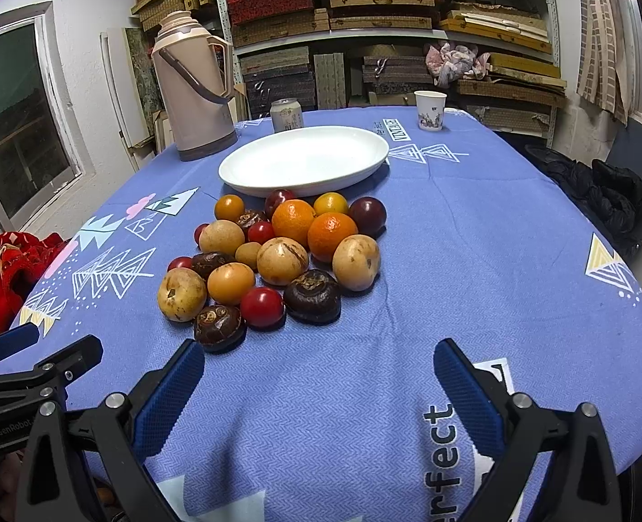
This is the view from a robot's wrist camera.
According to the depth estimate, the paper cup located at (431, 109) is 0.497 m from the camera.
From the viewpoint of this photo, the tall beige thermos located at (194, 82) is 0.462 m away.
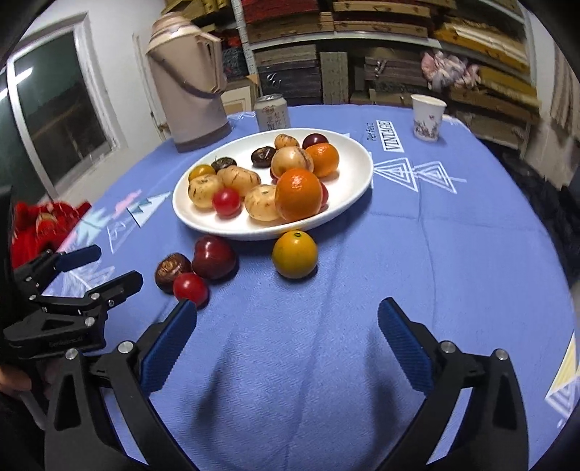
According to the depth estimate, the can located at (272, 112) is 0.372 m from the camera.
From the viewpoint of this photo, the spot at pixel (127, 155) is 1.126 m away.
